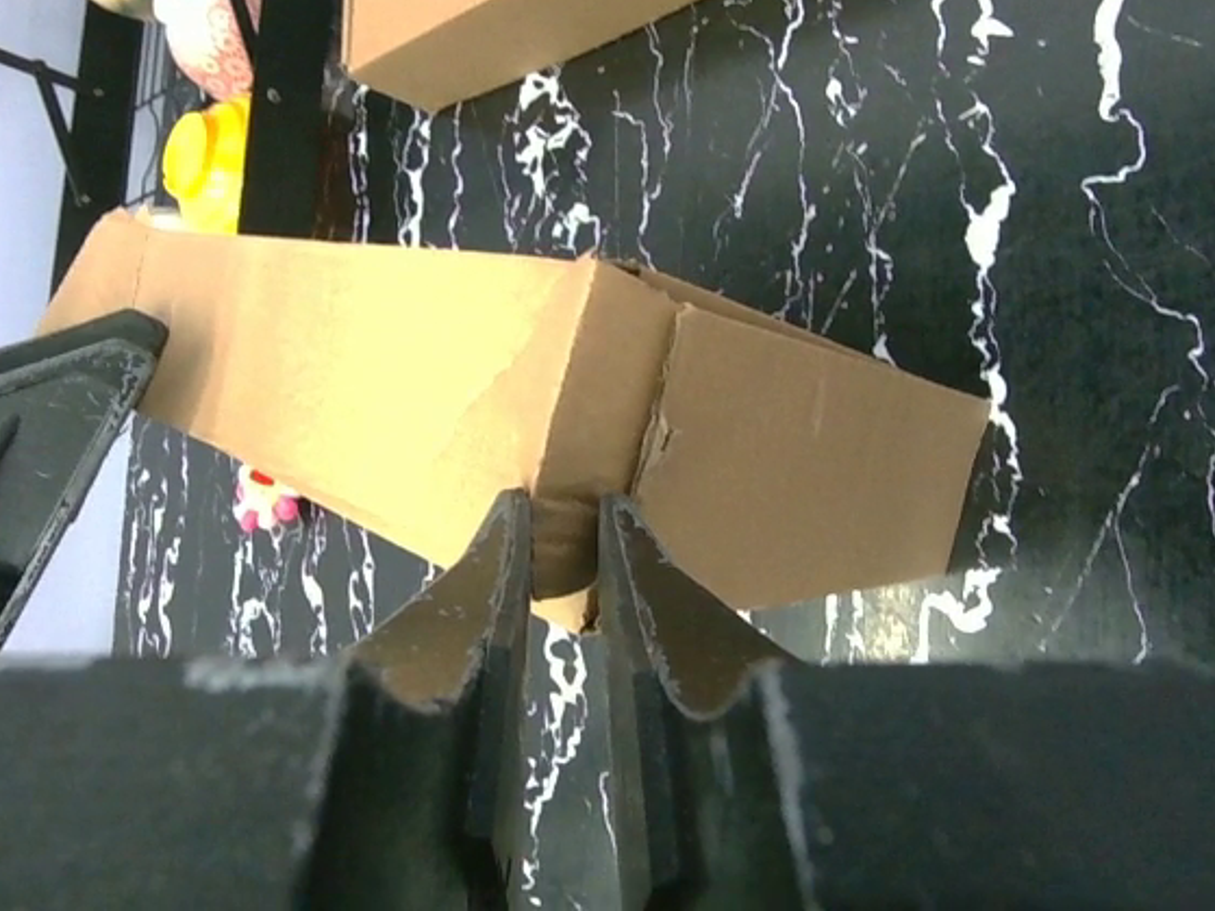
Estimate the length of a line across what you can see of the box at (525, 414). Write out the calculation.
True size ~ 31.4 cm
Edges: (89, 240), (927, 575)
Size in pixels = sqrt((927 - 89)**2 + (575 - 240)**2) = 902 px
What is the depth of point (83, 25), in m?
0.71
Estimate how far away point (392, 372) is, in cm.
18.7
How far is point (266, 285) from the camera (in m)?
0.23
